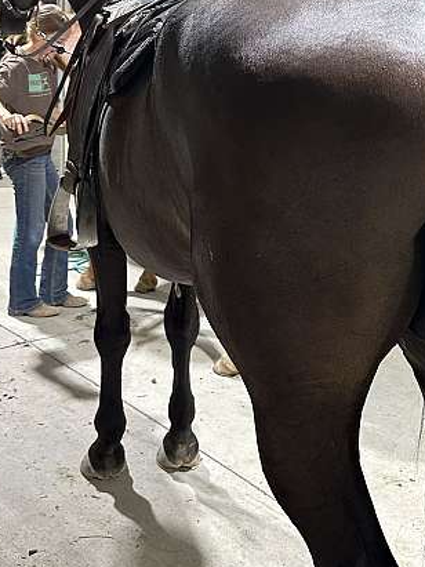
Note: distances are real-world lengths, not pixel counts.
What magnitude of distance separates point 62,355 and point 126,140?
2024mm

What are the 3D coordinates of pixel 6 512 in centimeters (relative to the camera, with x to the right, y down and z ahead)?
(-63, 70, 238)

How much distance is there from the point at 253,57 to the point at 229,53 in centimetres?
6

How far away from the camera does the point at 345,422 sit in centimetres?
126

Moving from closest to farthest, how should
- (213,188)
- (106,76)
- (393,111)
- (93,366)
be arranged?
(393,111), (213,188), (106,76), (93,366)

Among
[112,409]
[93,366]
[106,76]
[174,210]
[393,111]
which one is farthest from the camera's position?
[93,366]

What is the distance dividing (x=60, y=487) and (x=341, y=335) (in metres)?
1.63

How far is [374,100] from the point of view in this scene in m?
1.06

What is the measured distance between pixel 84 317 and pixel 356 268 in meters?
3.10

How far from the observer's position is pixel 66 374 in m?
3.37

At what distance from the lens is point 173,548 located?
2.22m

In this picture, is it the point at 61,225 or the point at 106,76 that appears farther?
the point at 61,225

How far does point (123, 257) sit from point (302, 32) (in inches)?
52.9

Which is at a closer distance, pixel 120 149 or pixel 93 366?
pixel 120 149

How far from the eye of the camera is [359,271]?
3.75 feet

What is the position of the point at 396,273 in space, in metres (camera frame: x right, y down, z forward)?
(0.30, -0.02, 1.15)

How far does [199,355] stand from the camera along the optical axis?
144 inches

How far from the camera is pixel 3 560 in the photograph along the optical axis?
7.09ft

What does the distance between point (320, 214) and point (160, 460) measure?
173 cm

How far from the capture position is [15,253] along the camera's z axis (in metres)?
3.96

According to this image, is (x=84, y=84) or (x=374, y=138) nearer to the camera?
(x=374, y=138)

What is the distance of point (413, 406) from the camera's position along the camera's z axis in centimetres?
317

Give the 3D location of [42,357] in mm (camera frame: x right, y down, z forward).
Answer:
(-791, 342, 3538)
